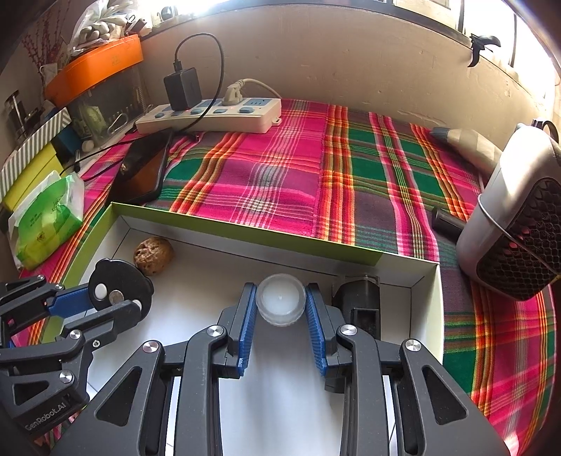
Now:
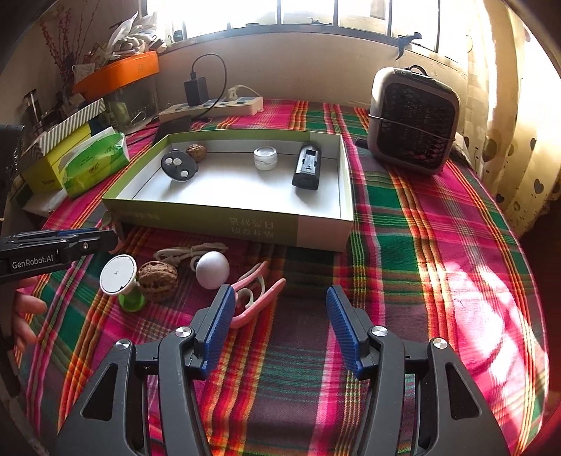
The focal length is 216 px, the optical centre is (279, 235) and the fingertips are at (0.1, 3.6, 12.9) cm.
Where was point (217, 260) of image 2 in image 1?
out of view
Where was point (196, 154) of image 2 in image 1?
[148, 270]
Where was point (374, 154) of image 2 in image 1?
[462, 267]
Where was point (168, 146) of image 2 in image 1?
[117, 223]
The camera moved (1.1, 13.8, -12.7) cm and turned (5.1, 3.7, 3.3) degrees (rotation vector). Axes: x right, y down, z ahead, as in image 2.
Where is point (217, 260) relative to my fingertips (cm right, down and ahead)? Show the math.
Same point in image 1: out of view, so can't triangulate
Depth ≈ 13.7 cm
Right of the camera ≈ -4.1 cm
Down from the camera ≈ 1.6 cm
From the fingertips = (right, down, depth) - fingertips = (-4.1, 1.6, 13.7) - (0.1, 3.6, 12.9) = (-4.2, -2.0, 0.8) cm
Is that point where the fingertips would close? maybe
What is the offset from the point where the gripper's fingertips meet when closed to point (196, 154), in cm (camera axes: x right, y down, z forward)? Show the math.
Same point in image 1: (148, 270)
Lens distortion: too large to triangulate
Depth ≈ 24.2 cm
Right of the camera ≈ -10.4 cm
Down from the camera ≈ -10.0 cm
From the fingertips = (right, down, depth) - fingertips = (-10.4, -10.0, 24.2) - (0.1, 3.6, 12.9) = (-10.5, -13.6, 11.3) cm
Is that point where the fingertips would close? no
